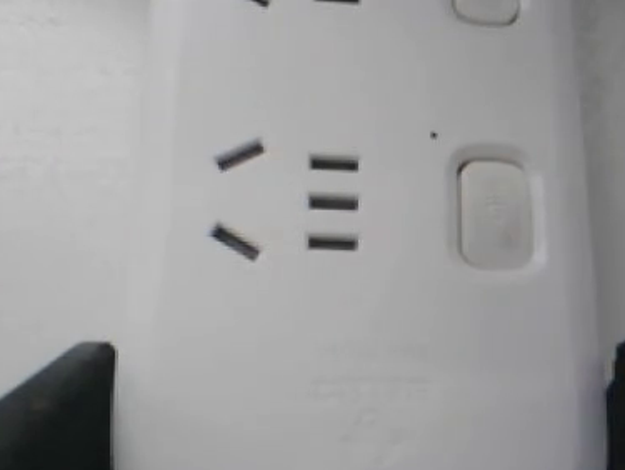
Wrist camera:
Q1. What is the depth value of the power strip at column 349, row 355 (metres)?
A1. Around 0.113 m.

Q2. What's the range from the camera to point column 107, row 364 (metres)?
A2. Around 0.115 m.

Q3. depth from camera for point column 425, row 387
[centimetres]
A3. Around 11.2 cm.

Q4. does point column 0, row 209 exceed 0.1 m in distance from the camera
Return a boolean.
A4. True

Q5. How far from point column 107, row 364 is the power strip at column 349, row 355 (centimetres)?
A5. Around 3.3 cm.

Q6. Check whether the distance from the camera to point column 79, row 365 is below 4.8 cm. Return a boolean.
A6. False

